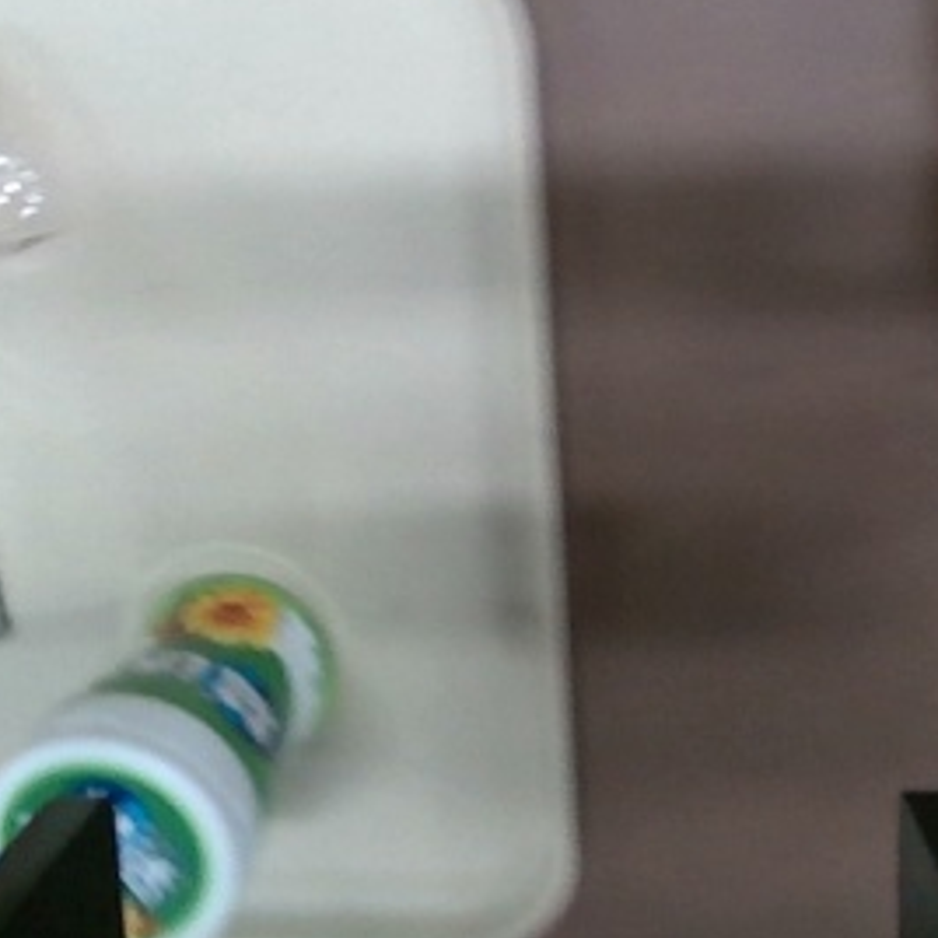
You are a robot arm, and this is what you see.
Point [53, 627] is 0.0 cm above the table.
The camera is 31.2 cm above the table.
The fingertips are 17.7 cm off the table.
